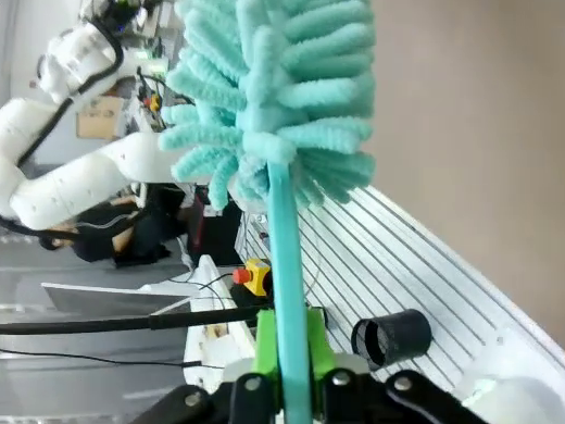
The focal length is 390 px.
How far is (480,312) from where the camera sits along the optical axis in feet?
1.58

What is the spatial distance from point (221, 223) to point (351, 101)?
224.6 centimetres

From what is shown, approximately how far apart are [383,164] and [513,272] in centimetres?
21.2

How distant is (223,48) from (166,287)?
82.4 cm

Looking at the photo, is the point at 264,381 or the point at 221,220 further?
the point at 221,220

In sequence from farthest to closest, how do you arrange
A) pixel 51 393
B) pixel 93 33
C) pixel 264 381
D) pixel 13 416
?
1. pixel 51 393
2. pixel 13 416
3. pixel 93 33
4. pixel 264 381

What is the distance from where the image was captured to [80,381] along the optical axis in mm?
2650

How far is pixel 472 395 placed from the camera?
1.482 ft

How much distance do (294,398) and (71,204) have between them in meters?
0.77

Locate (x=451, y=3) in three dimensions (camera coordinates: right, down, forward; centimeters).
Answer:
(18.4, -22.8, 35.7)

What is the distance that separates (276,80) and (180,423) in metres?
0.12

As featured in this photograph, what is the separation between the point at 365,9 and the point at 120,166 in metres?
0.73

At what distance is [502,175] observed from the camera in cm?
32.5

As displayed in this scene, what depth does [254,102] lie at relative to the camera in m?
0.14

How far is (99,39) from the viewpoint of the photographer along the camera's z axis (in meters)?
0.85

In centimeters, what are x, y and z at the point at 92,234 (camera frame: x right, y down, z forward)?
(-136.8, 15.2, 259.0)

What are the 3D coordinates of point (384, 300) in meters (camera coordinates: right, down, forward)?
(0.179, 0.154, 0.657)

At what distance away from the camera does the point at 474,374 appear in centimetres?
46.8

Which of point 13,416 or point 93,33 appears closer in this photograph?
point 93,33

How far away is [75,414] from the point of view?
2.33 m

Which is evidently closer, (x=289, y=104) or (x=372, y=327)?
(x=289, y=104)

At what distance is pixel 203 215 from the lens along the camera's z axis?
2.27m

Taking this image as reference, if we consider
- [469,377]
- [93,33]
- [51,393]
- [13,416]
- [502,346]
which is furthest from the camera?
[51,393]
